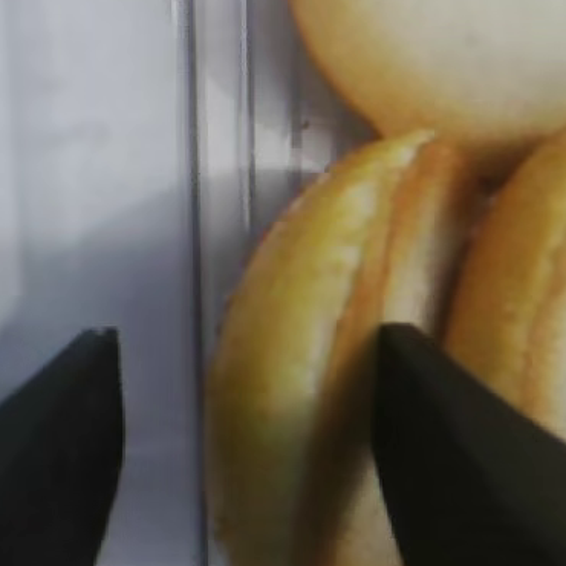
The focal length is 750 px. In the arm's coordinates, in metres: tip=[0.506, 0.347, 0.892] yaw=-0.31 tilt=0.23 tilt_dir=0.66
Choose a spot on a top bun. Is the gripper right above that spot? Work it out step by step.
Top bun: pixel (494, 25)
Where the gripper would land: (246, 409)
Offset right in the image ≈ 0.054 m
Offset up in the image ≈ 0.062 m
Image right, in the arm's axes = (cos(yaw), sin(yaw)) = (cos(-0.31), sin(-0.31)) = (0.952, -0.305)
Image up, in the arm's axes = (-sin(yaw), cos(yaw)) = (0.305, 0.952)
Move = offset right × image right + offset up × image up = 0.054 × (0.952, -0.305) + 0.062 × (0.305, 0.952) = (0.070, 0.043) m
Goal = tip + move = (0.506, 0.347) + (0.070, 0.043) = (0.576, 0.390) m
Distance to move = √(0.070² + 0.043²) = 0.082 m
Lined up (within 0.02 m)? 0.082 ≥ 0.02, so no
